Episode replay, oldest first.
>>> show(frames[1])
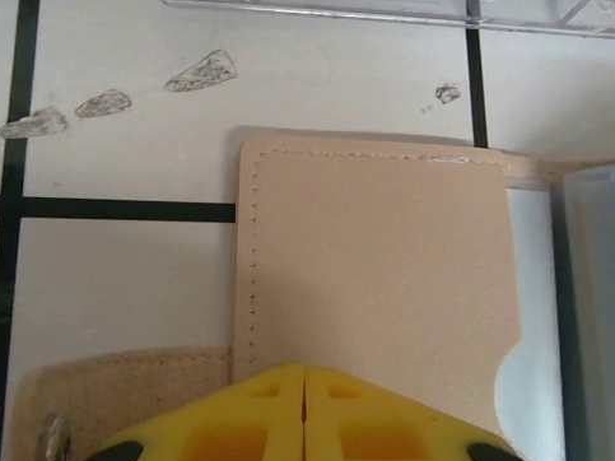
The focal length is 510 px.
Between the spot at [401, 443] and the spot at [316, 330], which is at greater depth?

spot at [316, 330]

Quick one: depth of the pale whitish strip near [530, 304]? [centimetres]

11.7

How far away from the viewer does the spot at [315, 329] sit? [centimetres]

9.9

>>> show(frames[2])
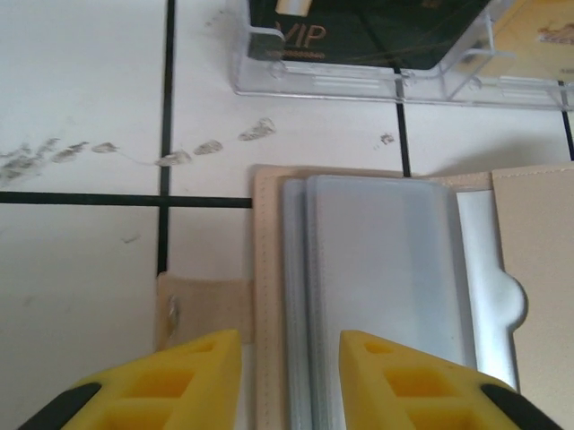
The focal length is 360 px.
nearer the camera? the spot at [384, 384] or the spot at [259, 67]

spot at [384, 384]

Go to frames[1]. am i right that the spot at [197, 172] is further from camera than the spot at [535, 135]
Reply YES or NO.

NO.

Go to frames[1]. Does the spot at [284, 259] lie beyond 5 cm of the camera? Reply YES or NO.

YES.

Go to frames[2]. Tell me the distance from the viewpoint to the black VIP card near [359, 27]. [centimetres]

13.5

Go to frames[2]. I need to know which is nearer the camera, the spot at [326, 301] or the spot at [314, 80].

spot at [326, 301]

